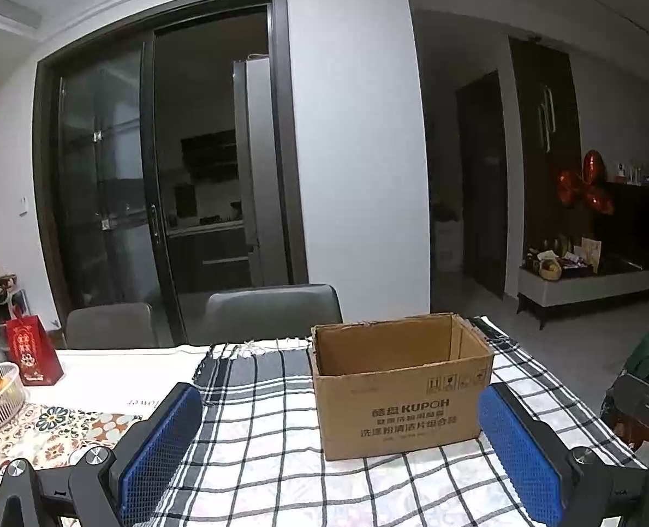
How far away from the viewer does the surface at column 57, row 248 sit?
1.57 m
How far away from the viewer does the surface at column 504, row 83 sit?
2.25 m
How far away from the viewer does the surface at column 95, row 439 sit?
0.45 m
How far away from the viewer does the surface at column 107, row 443 sit?
0.45 m
How far away from the viewer does the surface at column 334, row 57 sit?
1.35 m
How far away from the viewer does the surface at column 287, row 330 sit?
0.86 m
